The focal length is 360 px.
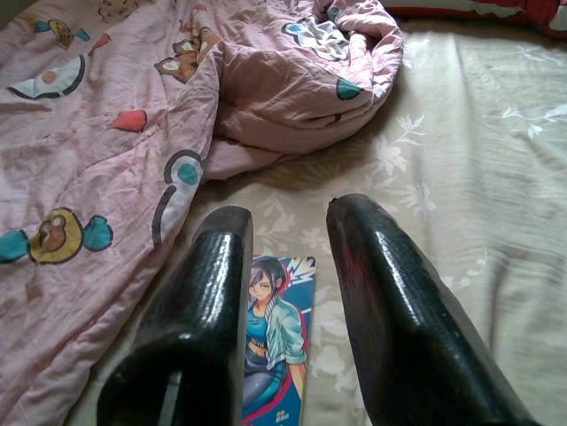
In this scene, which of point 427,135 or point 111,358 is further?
point 427,135

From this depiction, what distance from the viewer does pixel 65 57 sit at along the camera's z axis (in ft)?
2.41

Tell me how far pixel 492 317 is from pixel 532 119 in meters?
0.38

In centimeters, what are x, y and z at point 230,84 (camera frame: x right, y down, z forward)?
(-7.5, -17.5, 49.8)

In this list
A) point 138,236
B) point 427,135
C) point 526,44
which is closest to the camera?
point 138,236

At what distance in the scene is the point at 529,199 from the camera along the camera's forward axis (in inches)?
17.52

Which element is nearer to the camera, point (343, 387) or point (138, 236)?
point (343, 387)

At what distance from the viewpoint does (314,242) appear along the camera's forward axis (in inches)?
16.46

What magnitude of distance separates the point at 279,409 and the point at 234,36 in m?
0.74

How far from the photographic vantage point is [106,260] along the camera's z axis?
37.1 centimetres

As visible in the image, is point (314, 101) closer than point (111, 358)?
No

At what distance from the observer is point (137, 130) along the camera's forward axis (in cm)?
50.3

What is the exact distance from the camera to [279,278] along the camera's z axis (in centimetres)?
37.8

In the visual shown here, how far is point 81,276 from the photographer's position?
36.3 cm

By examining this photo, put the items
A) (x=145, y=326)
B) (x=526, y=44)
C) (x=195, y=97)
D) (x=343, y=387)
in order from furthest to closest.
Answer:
(x=526, y=44)
(x=195, y=97)
(x=343, y=387)
(x=145, y=326)

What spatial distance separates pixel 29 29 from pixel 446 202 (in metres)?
0.92

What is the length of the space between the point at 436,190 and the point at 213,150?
30.4 cm

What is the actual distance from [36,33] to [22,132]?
355mm

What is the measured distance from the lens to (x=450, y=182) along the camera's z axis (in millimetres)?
472

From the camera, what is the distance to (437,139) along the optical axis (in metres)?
0.53

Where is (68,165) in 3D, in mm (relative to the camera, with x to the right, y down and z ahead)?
(-286, -58, 466)

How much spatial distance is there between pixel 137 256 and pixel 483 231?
388 millimetres

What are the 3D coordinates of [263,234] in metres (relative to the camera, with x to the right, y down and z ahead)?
(-0.025, 0.031, 0.430)
